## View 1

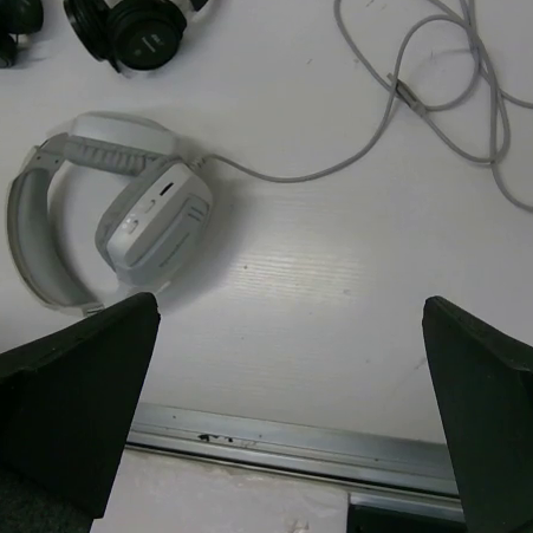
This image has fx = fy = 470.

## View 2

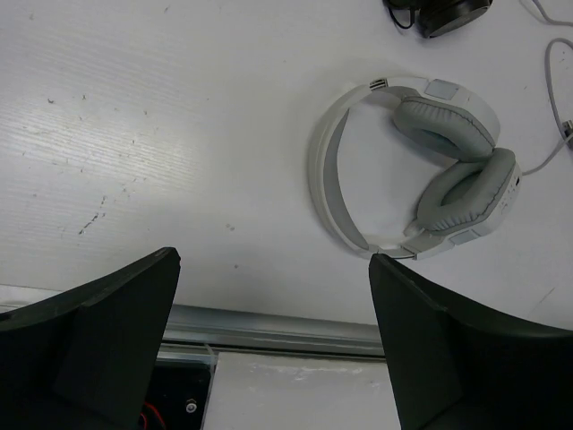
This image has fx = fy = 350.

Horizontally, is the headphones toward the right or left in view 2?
right
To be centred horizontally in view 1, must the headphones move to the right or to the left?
right
